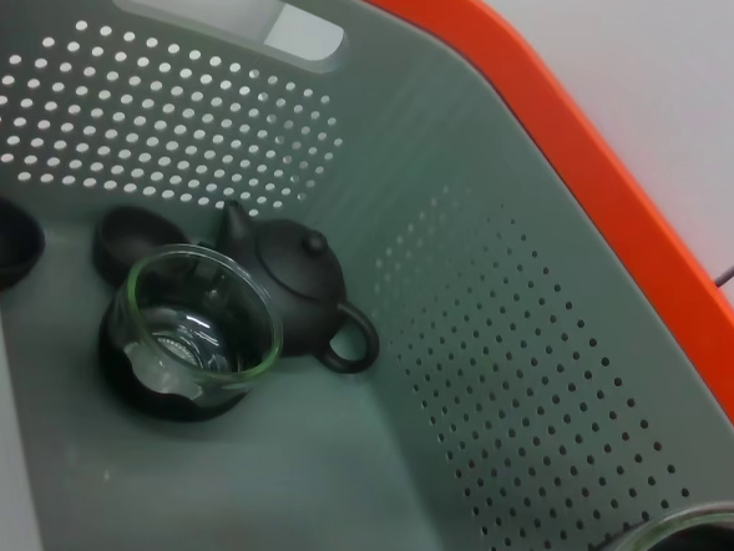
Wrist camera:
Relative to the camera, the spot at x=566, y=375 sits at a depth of 342 mm.
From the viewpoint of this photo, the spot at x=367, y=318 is 432 mm away.
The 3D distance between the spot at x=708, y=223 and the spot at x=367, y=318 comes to 185 mm.
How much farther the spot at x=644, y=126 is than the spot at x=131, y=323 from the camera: 50 mm.
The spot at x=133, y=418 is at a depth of 337 mm.
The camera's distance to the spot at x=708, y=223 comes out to 336 mm.
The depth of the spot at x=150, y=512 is 312 mm.
